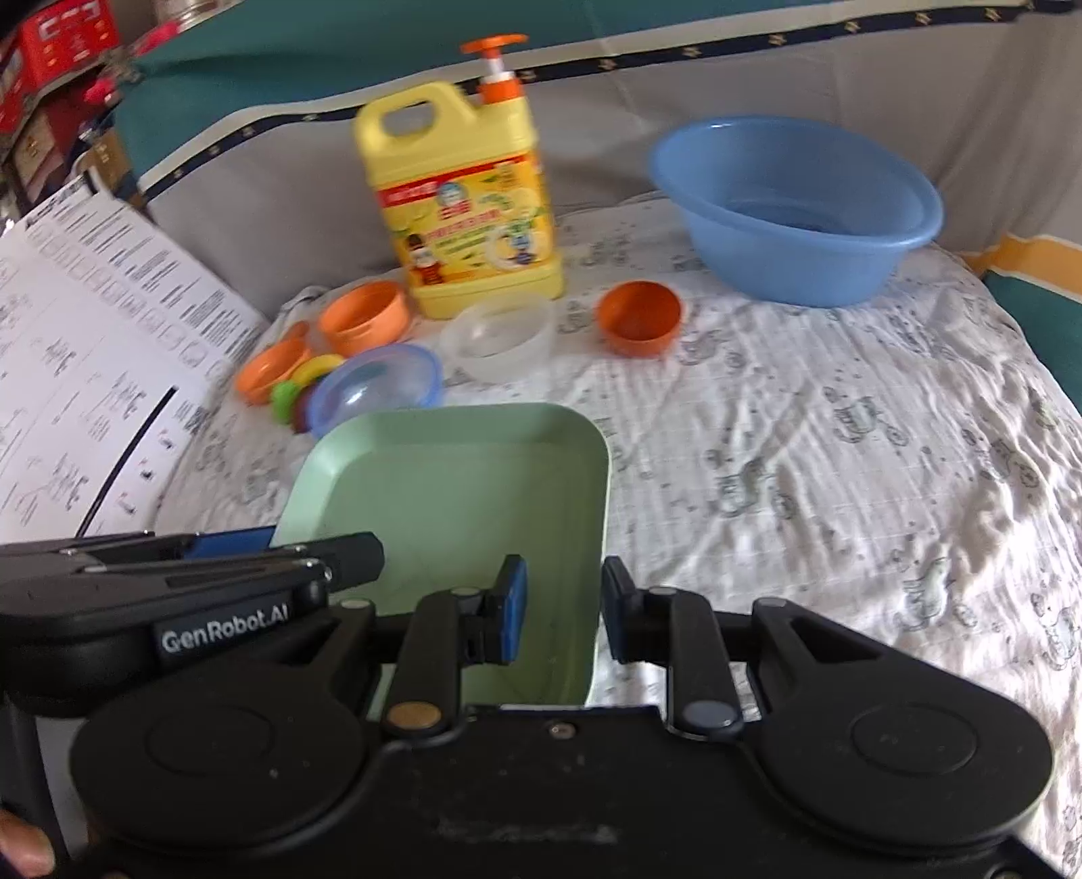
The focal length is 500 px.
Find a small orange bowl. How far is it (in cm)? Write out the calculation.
Position in the image: (636, 316)
Edges: (596, 319), (681, 319)
Apparent size = 681 − 596 = 85 px
Actual size ≈ 6.5 cm
Depth = focal length × actual size ÷ apparent size = 500 × 6.5 ÷ 85 = 38.2 cm
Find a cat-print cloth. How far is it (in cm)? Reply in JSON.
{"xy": [880, 465], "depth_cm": 27.0}
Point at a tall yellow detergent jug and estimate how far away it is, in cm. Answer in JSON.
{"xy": [460, 191], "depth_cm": 37.5}
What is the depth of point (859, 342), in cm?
34.2
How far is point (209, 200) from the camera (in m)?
0.527
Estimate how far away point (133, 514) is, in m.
0.389
